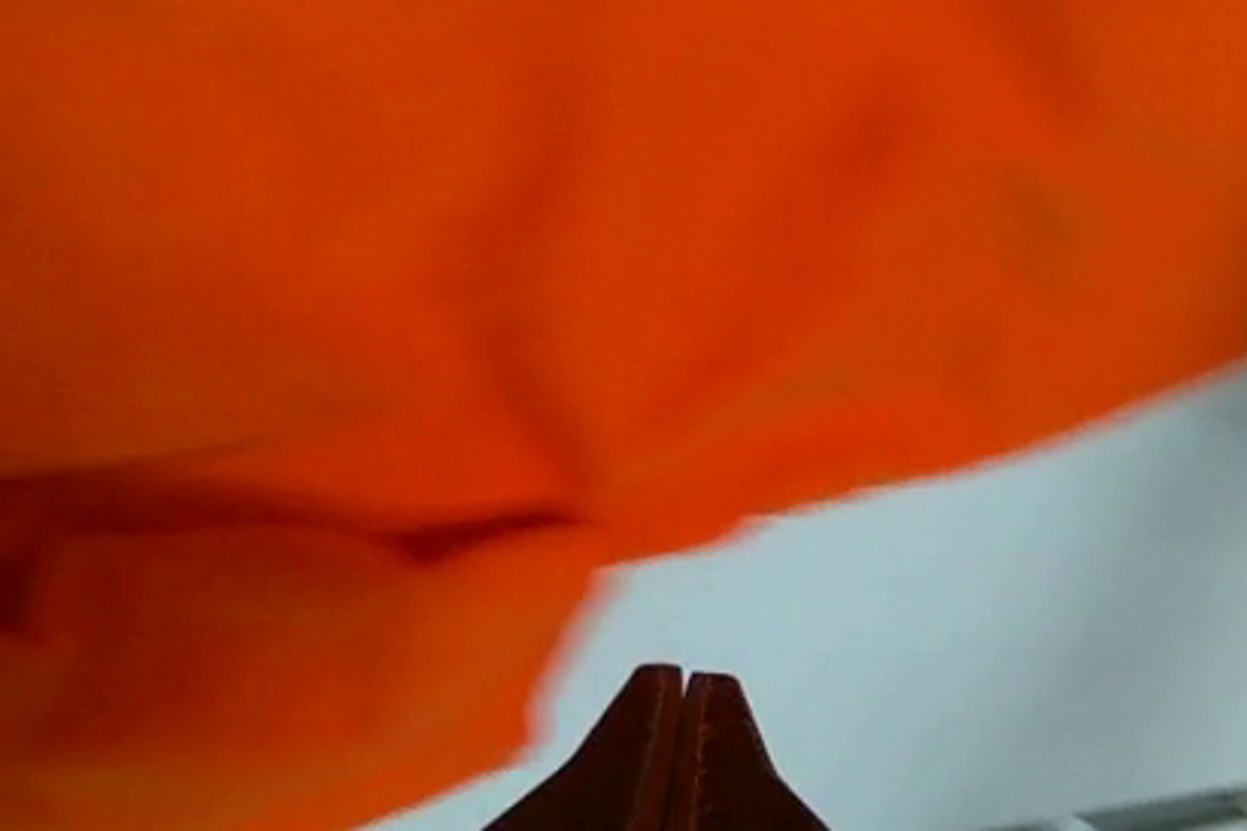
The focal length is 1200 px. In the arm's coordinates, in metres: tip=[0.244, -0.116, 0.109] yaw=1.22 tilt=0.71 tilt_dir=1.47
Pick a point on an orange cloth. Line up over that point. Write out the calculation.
Orange cloth: pixel (332, 235)
Going straight down, the gripper lands at: (350, 378)
Offset right in the image ≈ 0.002 m
Offset up in the image ≈ 0.026 m
Image right, in the arm's axes = (cos(yaw), sin(yaw)) = (cos(1.22), sin(1.22)) = (0.344, 0.939)
Image up, in the arm's axes = (-sin(yaw), cos(yaw)) = (-0.939, 0.344)
Move = offset right × image right + offset up × image up = 0.002 × (0.344, 0.939) + 0.026 × (-0.939, 0.344) = (-0.024, 0.011) m
Goal = tip + move = (0.244, -0.116) + (-0.024, 0.011) = (0.220, -0.105) m
Length of the move = √((-0.024)² + 0.011²) = 0.026 m
Already lined up (within 0.02 m)? 0.026 ≥ 0.02, so no
